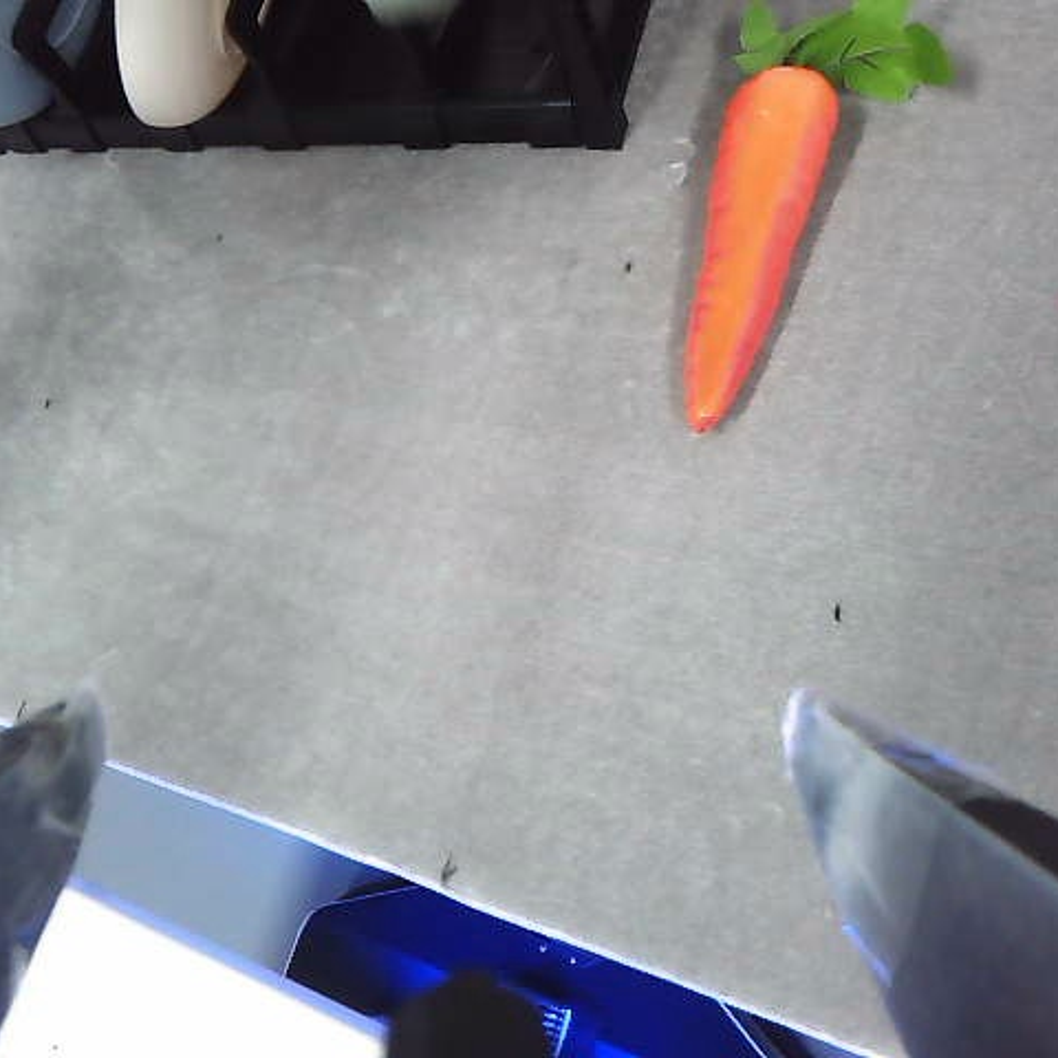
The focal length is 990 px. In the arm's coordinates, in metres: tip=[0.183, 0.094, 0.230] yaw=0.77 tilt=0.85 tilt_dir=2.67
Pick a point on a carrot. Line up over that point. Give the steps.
Carrot: at (865, 49)
Where the gripper would land: (682, 870)
Error right in the picture: about 0.095 m
Error up in the picture: about 0.285 m
Picture right, in the arm's axes = (cos(yaw), sin(yaw)) = (cos(0.77), sin(0.77)) = (0.718, 0.696)
Picture up, in the arm's axes = (-sin(yaw), cos(yaw)) = (-0.696, 0.718)
Move = error right * picture right + error up * picture up = 0.095 * (0.718, 0.696) + 0.285 * (-0.696, 0.718) = (-0.130, 0.271) m
New position = tip + move = (0.183, 0.094) + (-0.130, 0.271) = (0.053, 0.365) m
Distance to move = sqrt((-0.130)^2 + 0.271^2) = 0.301 m
Lined up to begin with (within 0.02 m)? 0.301 >= 0.02, so no
